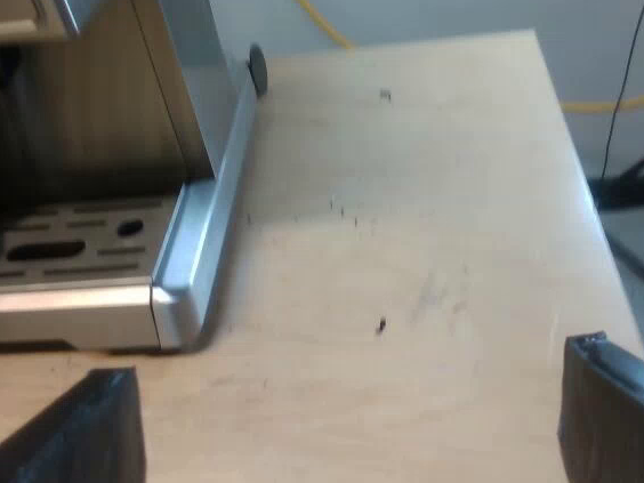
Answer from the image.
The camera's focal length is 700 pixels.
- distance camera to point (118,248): 19.0 in.
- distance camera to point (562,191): 21.6 in.
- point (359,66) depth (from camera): 29.0 in.
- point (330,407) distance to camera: 16.9 in.
